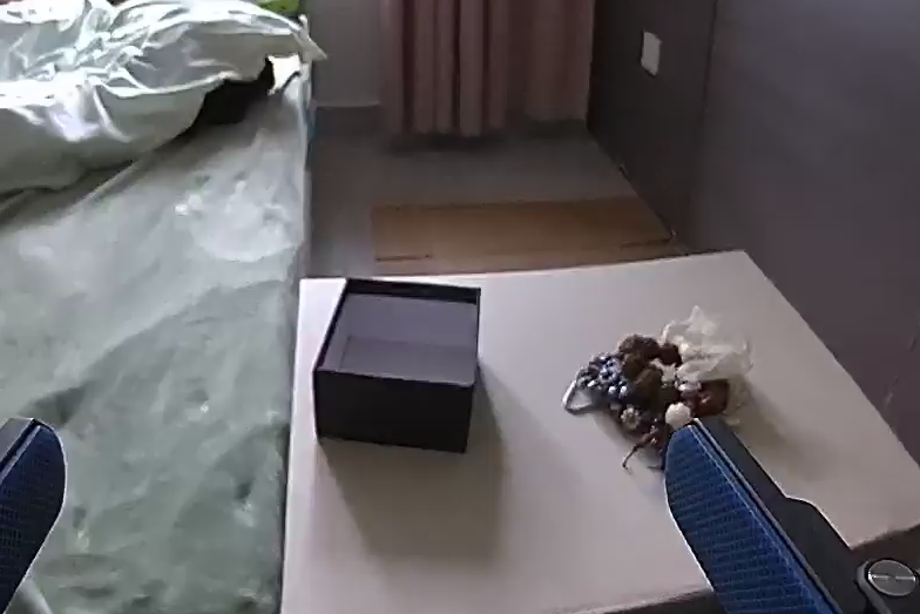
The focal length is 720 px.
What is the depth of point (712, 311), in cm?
55.8
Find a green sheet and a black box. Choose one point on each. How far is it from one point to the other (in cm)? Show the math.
Green sheet: pixel (122, 308), depth ~ 59.7 cm
Black box: pixel (397, 366), depth ~ 44.9 cm
Offset in the image plane ~ 22.8 cm
Depth offset = 59.7 - 44.9 = 14.8 cm
Distance = sqrt(offset in the image plane**2 + depth offset**2) = sqrt(22.8**2 + 14.8**2) = 27.2 cm
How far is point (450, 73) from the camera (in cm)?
186.1
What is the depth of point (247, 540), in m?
0.39
